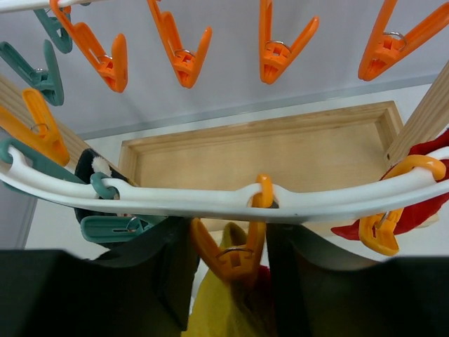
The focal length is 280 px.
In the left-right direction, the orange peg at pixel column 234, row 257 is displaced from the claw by 0.1 inches to the right.
